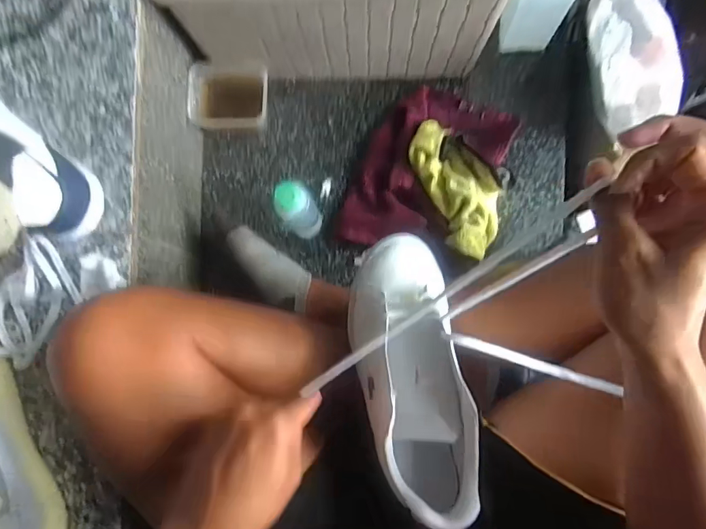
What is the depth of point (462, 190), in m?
0.55
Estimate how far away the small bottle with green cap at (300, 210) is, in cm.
56.1
